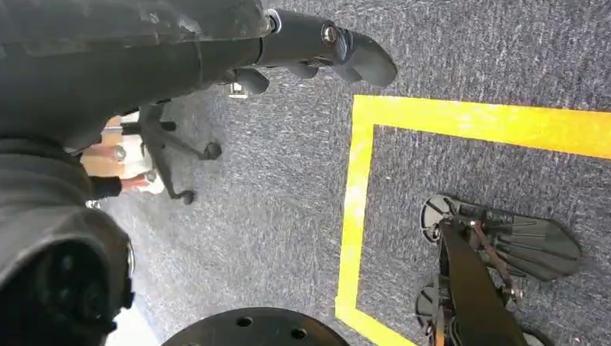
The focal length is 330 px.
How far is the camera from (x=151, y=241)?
185.7cm

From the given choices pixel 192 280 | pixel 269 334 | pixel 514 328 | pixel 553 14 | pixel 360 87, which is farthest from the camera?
pixel 192 280

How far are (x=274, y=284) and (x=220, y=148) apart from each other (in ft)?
1.681

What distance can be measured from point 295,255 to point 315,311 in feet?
0.558

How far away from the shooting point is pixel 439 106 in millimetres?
602

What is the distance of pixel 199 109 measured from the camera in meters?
1.251

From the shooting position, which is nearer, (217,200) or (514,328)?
(514,328)

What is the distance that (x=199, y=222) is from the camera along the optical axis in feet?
4.617

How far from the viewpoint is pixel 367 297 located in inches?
31.56

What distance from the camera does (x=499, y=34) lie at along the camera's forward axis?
1.695ft

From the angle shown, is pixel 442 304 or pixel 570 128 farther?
pixel 570 128

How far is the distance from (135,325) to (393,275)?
7.234ft

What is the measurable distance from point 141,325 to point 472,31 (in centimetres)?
248.8

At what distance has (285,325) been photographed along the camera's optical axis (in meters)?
0.190

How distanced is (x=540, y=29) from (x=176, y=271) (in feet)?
5.604

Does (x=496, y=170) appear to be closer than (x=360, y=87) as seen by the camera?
Yes

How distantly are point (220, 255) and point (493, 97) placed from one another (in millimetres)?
1117

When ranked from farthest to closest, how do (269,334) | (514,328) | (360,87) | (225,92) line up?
(225,92), (360,87), (514,328), (269,334)

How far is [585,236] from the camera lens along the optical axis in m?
0.477

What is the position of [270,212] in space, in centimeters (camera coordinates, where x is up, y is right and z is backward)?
(-12.4, -10.9, -103.9)

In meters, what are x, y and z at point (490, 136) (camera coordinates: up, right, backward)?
(0.062, 0.315, -0.548)

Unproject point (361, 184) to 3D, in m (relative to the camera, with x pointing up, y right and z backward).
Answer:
(-0.026, 0.129, -0.760)

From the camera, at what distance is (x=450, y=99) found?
0.586 meters
